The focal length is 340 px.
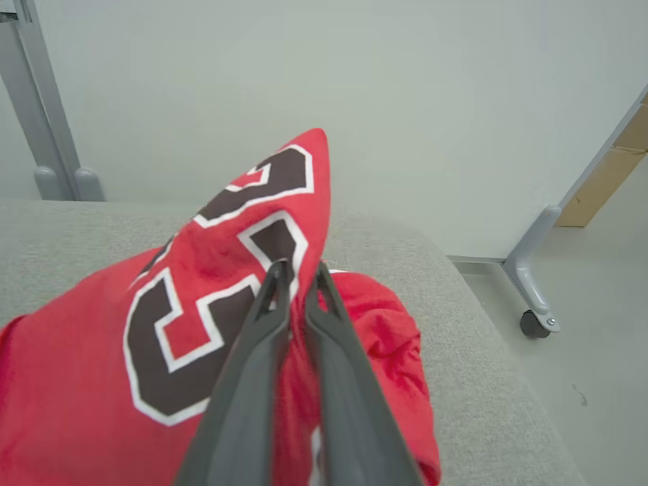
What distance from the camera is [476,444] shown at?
0.757 feet

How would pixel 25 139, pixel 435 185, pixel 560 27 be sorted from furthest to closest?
pixel 435 185, pixel 560 27, pixel 25 139

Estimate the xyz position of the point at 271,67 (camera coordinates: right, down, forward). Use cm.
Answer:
(-7.9, -26.6, 51.1)

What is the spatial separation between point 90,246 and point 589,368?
103.9 centimetres

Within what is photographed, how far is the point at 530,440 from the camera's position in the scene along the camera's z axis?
0.775ft

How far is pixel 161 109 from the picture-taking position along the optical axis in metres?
0.517

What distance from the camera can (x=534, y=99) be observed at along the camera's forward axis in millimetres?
640

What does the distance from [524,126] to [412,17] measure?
317 mm

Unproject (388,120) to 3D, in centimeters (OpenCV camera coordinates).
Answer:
(11.2, -21.3, 61.0)

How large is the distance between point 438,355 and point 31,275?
12.55 inches

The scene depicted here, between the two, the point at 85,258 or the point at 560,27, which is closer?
the point at 85,258

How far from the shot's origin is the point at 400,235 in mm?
401

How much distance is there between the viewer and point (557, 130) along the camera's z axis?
69.5 centimetres

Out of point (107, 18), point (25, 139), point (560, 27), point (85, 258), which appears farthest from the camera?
point (560, 27)

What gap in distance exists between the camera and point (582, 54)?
0.597 m

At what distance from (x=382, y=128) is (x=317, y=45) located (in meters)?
0.184

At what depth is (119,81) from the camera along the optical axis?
0.477 meters

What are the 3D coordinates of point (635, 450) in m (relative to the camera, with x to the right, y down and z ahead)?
(0.634, 0.422, 0.731)

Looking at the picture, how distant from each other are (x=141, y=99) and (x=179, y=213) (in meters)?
0.294

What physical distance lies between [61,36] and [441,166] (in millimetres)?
668

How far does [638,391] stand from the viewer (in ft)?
2.788

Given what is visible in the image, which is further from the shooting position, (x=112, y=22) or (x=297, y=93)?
(x=297, y=93)
